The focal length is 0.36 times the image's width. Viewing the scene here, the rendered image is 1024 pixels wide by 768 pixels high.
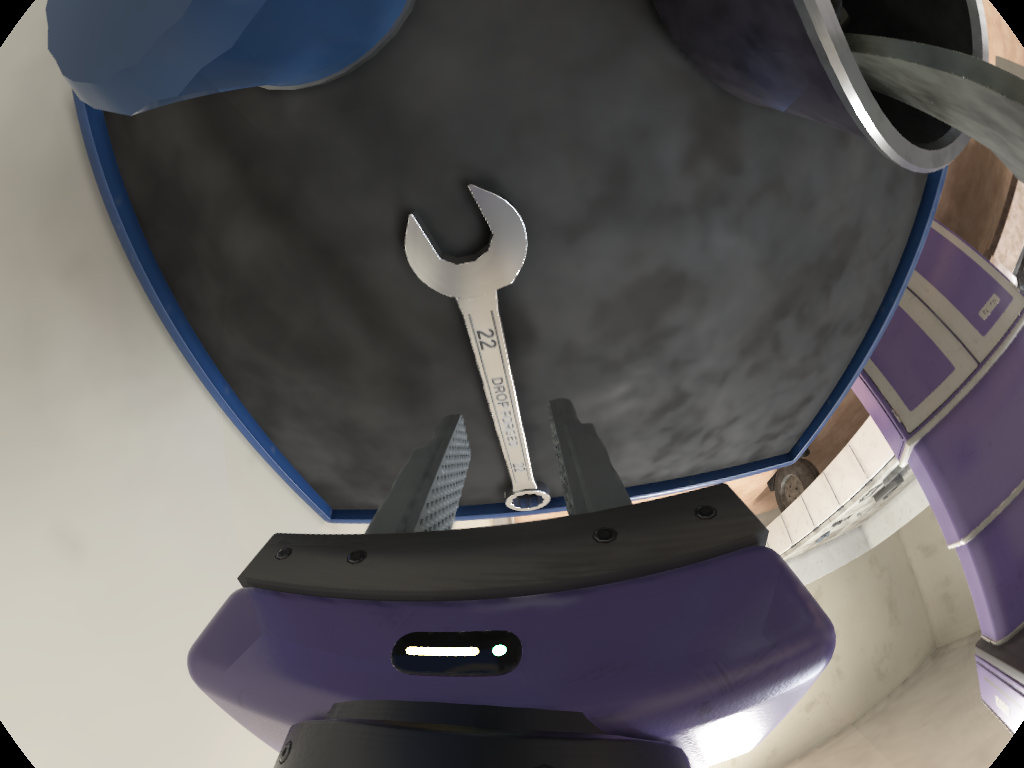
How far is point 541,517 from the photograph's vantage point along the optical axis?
2.551 metres

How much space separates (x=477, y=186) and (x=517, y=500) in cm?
23.4

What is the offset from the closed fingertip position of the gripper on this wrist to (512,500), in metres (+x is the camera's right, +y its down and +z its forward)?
(0.002, 0.066, 0.088)

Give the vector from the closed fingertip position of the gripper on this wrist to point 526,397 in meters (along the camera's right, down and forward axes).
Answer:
(0.010, -0.015, 0.020)

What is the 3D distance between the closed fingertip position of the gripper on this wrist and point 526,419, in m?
0.035

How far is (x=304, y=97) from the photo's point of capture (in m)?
0.087

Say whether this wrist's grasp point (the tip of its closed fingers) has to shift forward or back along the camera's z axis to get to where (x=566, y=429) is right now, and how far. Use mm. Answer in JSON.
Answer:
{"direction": "back", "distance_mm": 45}

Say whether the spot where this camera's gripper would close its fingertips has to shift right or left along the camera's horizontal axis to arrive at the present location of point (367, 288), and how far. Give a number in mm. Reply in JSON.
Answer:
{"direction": "left", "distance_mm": 61}

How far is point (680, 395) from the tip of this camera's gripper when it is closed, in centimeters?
11.2

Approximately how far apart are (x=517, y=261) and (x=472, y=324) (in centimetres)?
3.6

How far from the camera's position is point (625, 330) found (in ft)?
0.575

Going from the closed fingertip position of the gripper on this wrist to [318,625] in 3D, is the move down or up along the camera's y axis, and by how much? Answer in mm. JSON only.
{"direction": "down", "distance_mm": 18}

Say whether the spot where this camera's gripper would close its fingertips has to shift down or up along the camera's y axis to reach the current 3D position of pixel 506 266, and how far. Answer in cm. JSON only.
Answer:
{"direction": "up", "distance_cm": 6.8}

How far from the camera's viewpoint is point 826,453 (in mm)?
2509

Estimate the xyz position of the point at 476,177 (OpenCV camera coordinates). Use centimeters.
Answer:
(-1.3, -7.5, 11.9)

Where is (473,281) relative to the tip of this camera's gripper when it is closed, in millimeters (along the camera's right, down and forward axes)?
(-14, -63, -41)

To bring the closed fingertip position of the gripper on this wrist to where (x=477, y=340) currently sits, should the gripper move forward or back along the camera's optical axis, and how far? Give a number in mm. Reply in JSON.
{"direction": "back", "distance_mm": 19}

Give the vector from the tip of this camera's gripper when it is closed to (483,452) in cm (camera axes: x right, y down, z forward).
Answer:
(-1.7, 2.2, 5.5)

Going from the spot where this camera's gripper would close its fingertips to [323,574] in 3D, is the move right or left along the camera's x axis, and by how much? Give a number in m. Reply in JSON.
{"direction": "left", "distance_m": 0.036}
